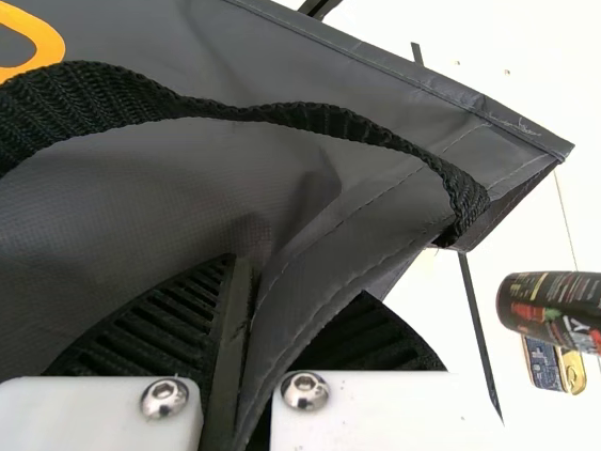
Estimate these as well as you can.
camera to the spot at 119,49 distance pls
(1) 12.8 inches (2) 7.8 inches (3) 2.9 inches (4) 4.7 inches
2
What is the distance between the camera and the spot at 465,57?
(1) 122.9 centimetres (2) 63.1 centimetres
2
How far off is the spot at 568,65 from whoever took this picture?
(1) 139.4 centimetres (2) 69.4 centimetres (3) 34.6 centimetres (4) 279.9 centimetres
2
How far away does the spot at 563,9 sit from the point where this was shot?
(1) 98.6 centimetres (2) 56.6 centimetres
2
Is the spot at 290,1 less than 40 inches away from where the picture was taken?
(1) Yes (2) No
1
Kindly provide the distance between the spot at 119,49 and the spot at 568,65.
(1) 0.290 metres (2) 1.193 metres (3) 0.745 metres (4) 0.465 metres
3
